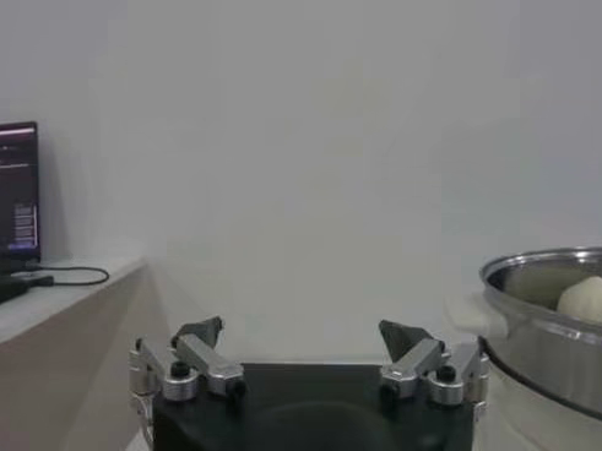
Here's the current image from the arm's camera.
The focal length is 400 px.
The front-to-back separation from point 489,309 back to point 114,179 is 33.1 cm.
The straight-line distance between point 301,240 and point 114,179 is 36.3 cm.
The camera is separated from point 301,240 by 71.5 cm.
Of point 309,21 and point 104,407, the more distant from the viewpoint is point 104,407.
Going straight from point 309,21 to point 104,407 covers 82.6 cm.
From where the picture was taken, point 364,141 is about 68.8 cm away.
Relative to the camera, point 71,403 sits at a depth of 79.6 cm.
